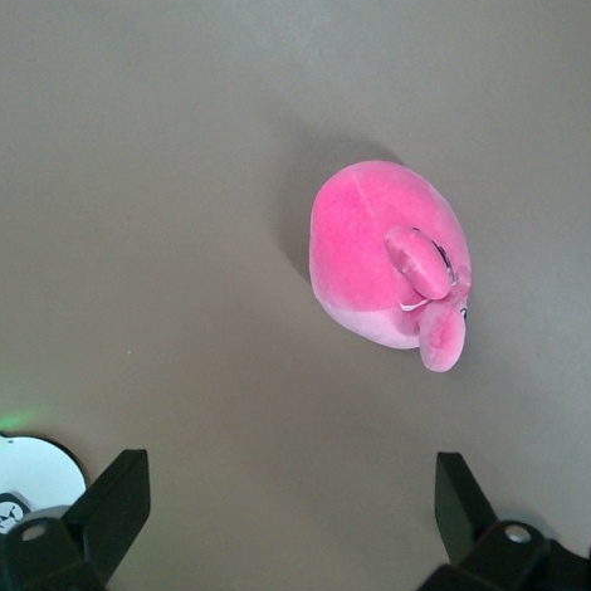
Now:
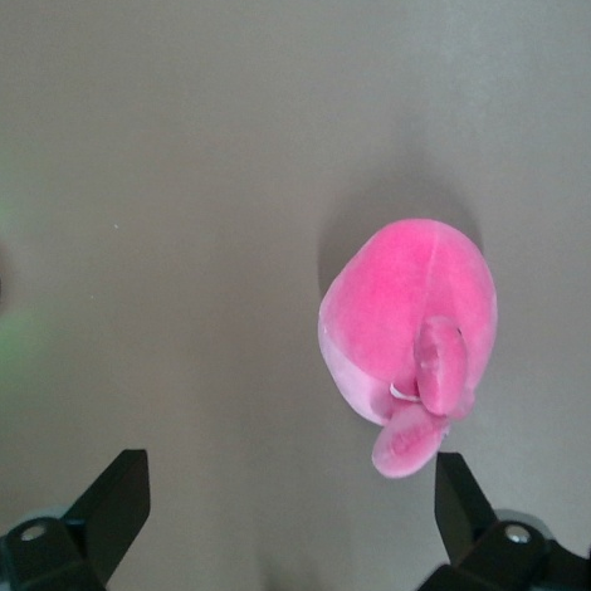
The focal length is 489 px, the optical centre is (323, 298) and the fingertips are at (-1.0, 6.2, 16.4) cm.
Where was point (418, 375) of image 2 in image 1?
[409, 281]
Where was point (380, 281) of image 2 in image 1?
[337, 238]
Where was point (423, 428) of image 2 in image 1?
[443, 316]
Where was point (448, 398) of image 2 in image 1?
[438, 280]
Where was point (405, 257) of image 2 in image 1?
[342, 207]
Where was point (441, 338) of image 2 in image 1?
[402, 241]
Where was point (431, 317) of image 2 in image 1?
[387, 233]
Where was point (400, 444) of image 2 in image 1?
[435, 339]
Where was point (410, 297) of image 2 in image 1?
[366, 233]
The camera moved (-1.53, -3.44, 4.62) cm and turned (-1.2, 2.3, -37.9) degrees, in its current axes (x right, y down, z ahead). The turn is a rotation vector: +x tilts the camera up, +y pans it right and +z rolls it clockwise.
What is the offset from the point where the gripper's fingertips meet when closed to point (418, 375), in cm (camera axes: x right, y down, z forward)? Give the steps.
Same point in image 1: (409, 281)
Lens distortion: small
Without the rotation = (409, 281) rotated by (1.2, -2.3, 37.9) degrees = (386, 321)
Disparity in y = 321 − 375 = -54 px
Pixels from centre = 321 − 298 = 23 px
Depth = (focal length × move down − pixels from centre × move ahead) ÷ disparity = (489 × (-3.44) − 23 × 4.62) ÷ (-54) = (-1682.16 − 106.26) ÷ (-54) = -1788.42 ÷ (-54) = 33.1 cm
Right of the camera = (x − centre x) × depth ÷ focal length = (418 − 323) × 33.1 ÷ 489 = 6.4 cm
Down from the camera = (y − centre y) × depth ÷ focal length = (375 − 298) × 33.1 ÷ 489 = 5.2 cm
Offset = (right, down, depth) − fingertips = (6.4, 5.2, 33.1) − (-1.0, 6.2, 16.4) = (7.4, -1.0, 16.7) cm
If I closed now, would that point be between the fingertips? no
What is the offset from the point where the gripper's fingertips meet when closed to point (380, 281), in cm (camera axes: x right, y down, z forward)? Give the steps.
Same point in image 1: (337, 238)
Lens distortion: small
Without the rotation = (337, 238) rotated by (1.2, -2.3, 37.9) degrees = (356, 243)
Disparity in y = 243 − 281 = -38 px
Pixels from centre = 243 − 298 = -55 px
Depth = (focal length × move down − pixels from centre × move ahead) ÷ disparity = (489 × (-3.44) − (-55) × 4.62) ÷ (-38) = (-1682.16 − (-254.1)) ÷ (-38) = -1428.06 ÷ (-38) = 37.6 cm
Right of the camera = (x − centre x) × depth ÷ focal length = (380 − 323) × 37.6 ÷ 489 = 4.4 cm
Down from the camera = (y − centre y) × depth ÷ focal length = (281 − 298) × 37.6 ÷ 489 = -1.3 cm
Offset = (right, down, depth) − fingertips = (4.4, -1.3, 37.6) − (-1.0, 6.2, 16.4) = (5.4, -7.5, 21.2) cm
If I closed now, would that point be between the fingertips? no
